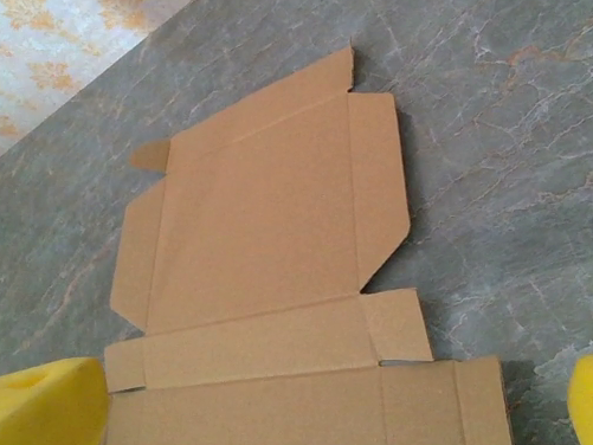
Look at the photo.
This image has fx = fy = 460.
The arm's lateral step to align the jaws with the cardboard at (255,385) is 0.05 metres to the left.
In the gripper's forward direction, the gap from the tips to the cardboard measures 0.14 metres.
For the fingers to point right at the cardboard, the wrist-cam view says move down.
